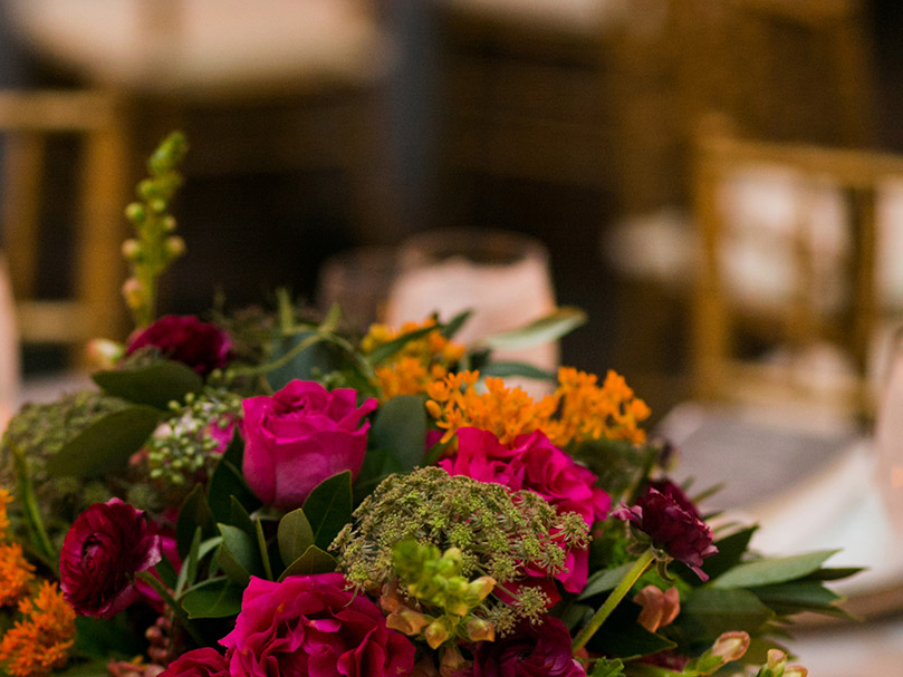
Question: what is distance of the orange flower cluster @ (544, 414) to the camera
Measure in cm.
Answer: 117.1 centimeters

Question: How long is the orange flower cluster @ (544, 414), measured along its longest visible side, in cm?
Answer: 8.6 centimeters

